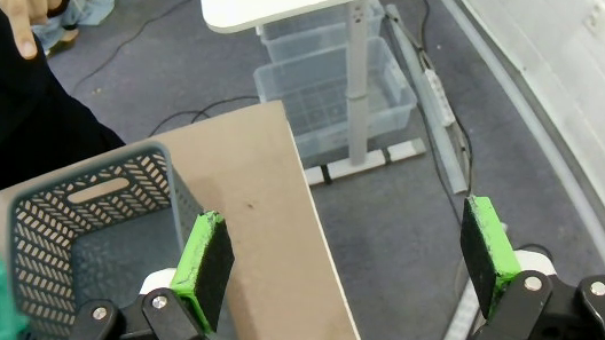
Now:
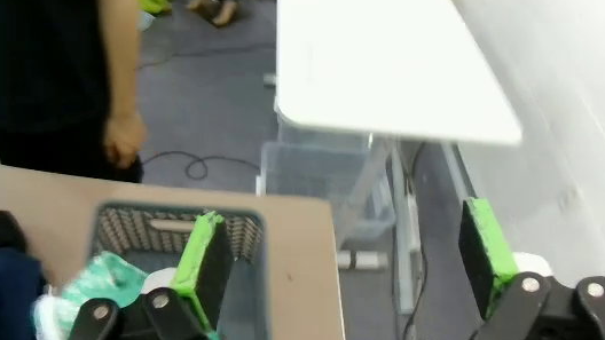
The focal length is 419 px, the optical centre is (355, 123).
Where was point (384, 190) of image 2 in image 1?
[396, 72]
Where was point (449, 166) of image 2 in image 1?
[461, 26]
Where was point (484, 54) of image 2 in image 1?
out of view
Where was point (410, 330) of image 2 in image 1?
hidden
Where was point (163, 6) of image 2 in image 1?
out of view
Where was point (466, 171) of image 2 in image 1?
[480, 25]
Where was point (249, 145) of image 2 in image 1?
[246, 79]
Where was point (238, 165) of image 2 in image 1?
[240, 102]
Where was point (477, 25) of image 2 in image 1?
out of view
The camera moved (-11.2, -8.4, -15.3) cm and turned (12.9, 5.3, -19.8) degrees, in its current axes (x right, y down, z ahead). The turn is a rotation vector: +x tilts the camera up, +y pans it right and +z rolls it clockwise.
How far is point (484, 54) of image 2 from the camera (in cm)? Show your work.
Match in image 1: out of view, so can't triangulate
Depth ≈ 199.2 cm
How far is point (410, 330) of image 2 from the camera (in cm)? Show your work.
Match in image 1: hidden, so can't triangulate
Depth ≈ 146.0 cm
